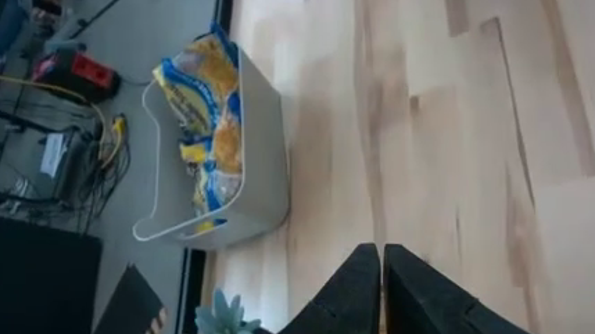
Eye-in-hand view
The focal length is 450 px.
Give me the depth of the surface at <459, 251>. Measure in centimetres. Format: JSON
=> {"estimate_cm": 31.1}
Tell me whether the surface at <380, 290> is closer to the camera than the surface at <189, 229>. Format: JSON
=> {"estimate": true}
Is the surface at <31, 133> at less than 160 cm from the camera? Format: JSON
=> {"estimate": false}
